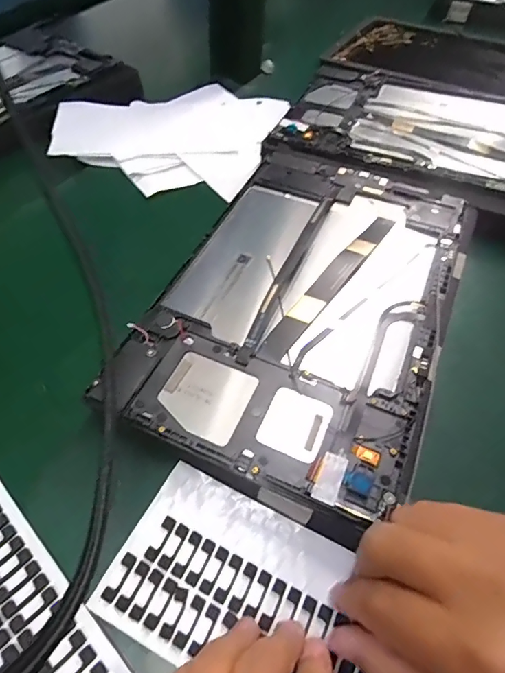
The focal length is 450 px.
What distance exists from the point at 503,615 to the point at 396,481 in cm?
6.9

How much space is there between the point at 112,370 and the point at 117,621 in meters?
0.109

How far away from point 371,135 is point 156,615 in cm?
36.0

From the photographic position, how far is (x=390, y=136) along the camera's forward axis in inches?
14.62

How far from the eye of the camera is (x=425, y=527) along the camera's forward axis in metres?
0.169

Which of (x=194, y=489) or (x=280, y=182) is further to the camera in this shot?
(x=280, y=182)

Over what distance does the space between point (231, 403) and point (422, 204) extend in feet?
0.662

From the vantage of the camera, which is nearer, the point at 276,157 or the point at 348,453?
the point at 348,453

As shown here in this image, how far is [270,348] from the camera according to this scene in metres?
0.237

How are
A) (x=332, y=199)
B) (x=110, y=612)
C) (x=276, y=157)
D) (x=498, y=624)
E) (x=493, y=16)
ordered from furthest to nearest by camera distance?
(x=493, y=16) > (x=276, y=157) > (x=332, y=199) > (x=110, y=612) > (x=498, y=624)

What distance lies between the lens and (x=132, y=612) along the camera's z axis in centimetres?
18.2

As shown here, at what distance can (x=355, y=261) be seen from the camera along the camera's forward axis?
0.273m

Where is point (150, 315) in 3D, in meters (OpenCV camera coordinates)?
(-0.056, -0.012, 0.244)

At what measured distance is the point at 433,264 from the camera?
0.919ft

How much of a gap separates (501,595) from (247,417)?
4.54 inches

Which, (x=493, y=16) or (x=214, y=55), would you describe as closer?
(x=214, y=55)

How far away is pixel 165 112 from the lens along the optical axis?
42.2 cm

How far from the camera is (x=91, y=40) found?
132.8cm

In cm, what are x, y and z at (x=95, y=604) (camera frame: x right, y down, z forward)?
(-6.4, 11.0, 18.2)

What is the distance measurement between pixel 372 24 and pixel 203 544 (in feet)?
1.916

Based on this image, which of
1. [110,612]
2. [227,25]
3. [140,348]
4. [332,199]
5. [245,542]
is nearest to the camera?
[110,612]

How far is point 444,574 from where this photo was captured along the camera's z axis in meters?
0.148

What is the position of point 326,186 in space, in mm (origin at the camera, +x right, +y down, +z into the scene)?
(52, -107, 320)
